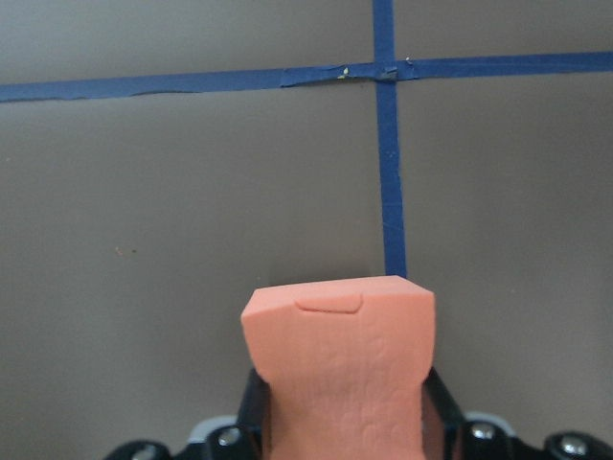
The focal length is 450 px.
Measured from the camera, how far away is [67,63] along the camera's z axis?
0.711 feet

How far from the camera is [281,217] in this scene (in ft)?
0.687

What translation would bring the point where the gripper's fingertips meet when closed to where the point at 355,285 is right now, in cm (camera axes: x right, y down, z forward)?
(0.6, -3.7, 1.2)

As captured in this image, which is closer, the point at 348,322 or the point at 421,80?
the point at 348,322

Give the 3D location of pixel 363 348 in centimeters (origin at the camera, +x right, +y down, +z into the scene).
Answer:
(1.8, 3.7, 14.1)

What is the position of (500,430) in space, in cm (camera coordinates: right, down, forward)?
(4.8, 5.0, 11.1)

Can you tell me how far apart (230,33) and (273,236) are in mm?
102

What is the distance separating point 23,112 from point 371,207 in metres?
0.174

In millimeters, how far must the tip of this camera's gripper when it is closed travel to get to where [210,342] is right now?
73

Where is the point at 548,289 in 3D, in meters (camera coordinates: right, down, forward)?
(0.111, 0.027, 0.205)

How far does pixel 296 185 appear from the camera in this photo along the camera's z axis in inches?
8.29

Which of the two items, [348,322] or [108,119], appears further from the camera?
[108,119]

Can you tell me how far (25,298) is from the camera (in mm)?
208

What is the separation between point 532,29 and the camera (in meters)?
0.215

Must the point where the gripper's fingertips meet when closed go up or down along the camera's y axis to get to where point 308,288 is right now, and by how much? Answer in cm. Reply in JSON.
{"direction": "up", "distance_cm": 3.5}

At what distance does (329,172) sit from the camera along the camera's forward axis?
0.692ft

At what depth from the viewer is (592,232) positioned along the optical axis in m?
0.207

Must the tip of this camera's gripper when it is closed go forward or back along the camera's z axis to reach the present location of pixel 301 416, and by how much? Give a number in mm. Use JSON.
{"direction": "back", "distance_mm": 18}

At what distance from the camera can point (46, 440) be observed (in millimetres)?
203

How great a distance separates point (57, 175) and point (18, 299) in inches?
2.40

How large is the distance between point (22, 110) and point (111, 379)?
0.137m

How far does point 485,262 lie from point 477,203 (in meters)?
0.027

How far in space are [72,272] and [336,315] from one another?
13.8cm

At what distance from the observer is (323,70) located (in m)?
0.215

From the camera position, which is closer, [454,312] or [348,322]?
[348,322]
